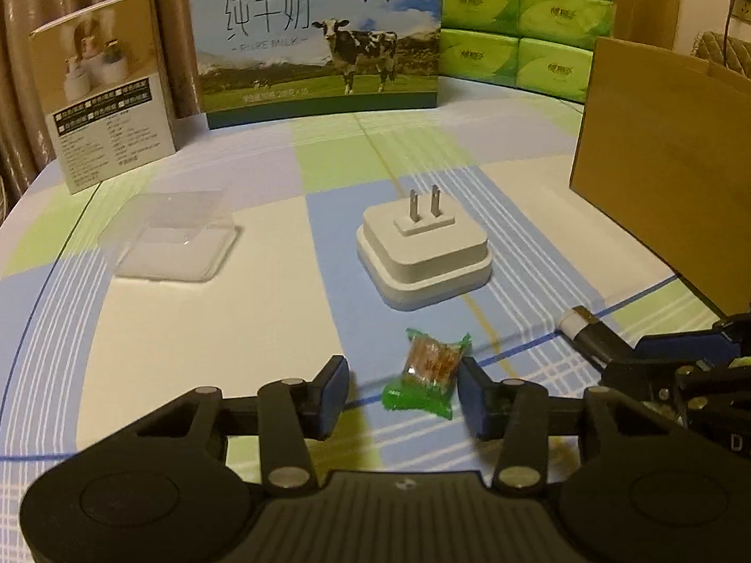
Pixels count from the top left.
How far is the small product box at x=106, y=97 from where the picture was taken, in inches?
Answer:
It's 10.4 in away.
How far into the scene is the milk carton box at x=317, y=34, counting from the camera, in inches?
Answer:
I'd say 13.6 in.
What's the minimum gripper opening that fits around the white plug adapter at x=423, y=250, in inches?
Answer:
Probably around 2.5 in.
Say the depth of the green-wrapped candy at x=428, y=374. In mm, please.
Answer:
Approximately 155 mm.
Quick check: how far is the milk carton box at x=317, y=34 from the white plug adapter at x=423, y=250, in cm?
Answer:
~29.6 cm
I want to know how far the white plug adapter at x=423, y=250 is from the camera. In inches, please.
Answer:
7.4 in or so.
